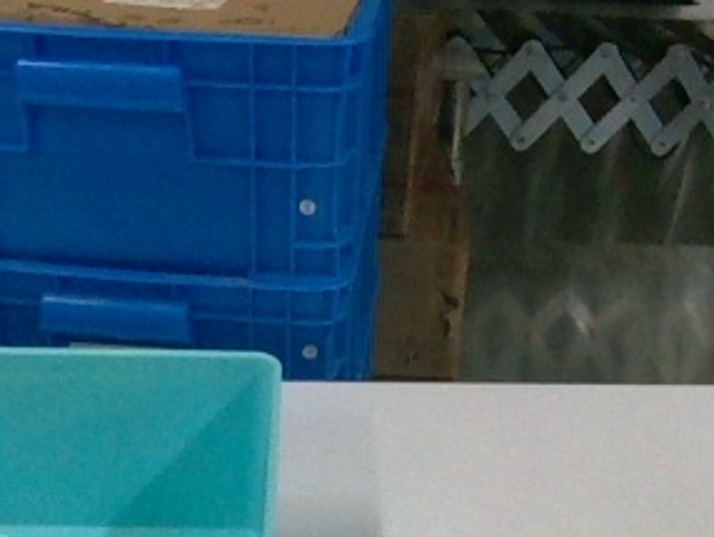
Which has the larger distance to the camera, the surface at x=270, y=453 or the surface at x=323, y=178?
The surface at x=323, y=178 sits farther back.
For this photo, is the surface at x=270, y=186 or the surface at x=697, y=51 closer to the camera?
Closer: the surface at x=270, y=186
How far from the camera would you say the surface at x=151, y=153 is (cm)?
66.2 cm or so.
